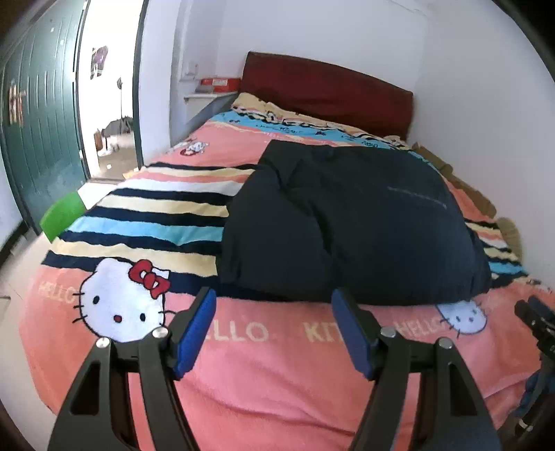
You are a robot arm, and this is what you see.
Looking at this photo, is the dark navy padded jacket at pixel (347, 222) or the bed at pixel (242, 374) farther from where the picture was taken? In this photo, of the dark navy padded jacket at pixel (347, 222) and the bed at pixel (242, 374), the more distant one is the dark navy padded jacket.
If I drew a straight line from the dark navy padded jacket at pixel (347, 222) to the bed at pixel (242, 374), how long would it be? A string stretched from the dark navy padded jacket at pixel (347, 222) to the bed at pixel (242, 374) would measure 209 mm.
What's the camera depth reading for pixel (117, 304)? The scene depth at pixel (117, 304) is 215 mm.
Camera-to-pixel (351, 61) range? From the lens, pixel (351, 61) is about 1253 mm away.
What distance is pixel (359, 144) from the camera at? From the viewpoint of this photo, pixel (359, 144) is 1127 mm away.
